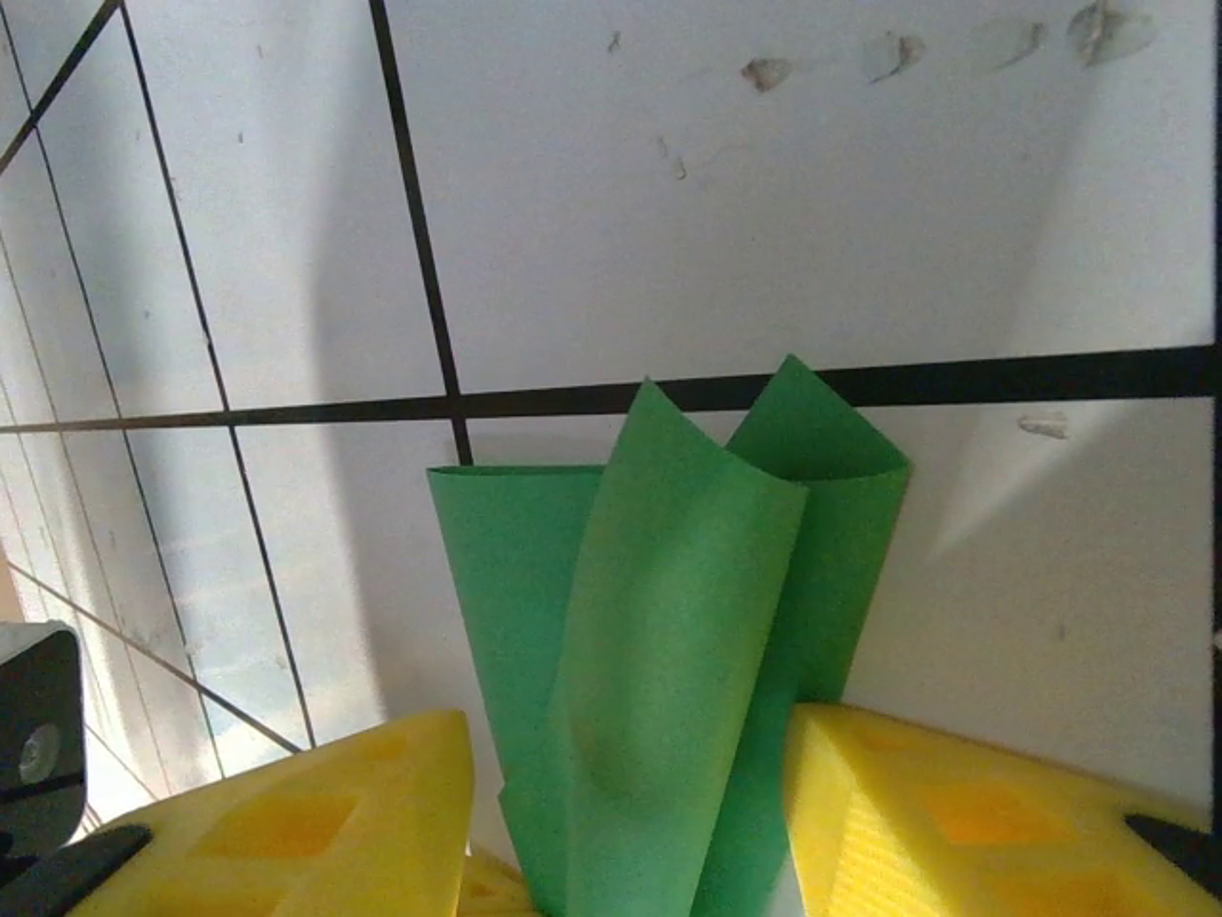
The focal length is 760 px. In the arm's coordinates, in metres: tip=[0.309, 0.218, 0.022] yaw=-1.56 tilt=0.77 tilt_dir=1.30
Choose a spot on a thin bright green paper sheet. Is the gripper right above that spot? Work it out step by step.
Thin bright green paper sheet: at (655, 602)
Going straight down, the gripper lands at: (627, 745)
Error right in the image ≈ 0.008 m
Error up in the image ≈ 0.023 m
Image right, in the arm's axes = (cos(yaw), sin(yaw)) = (cos(-1.56), sin(-1.56)) = (0.011, -1.000)
Image up, in the arm's axes = (-sin(yaw), cos(yaw)) = (1.000, 0.011)
Move = error right * image right + error up * image up = 0.008 * (0.011, -1.000) + 0.023 * (1.000, 0.011) = (0.023, -0.008) m
Goal = tip + move = (0.309, 0.218) + (0.023, -0.008) = (0.332, 0.210) m
Length of the move = sqrt(0.023^2 + (-0.008)^2) = 0.024 m
Lined up (within 0.02 m)? 0.024 >= 0.02, so no
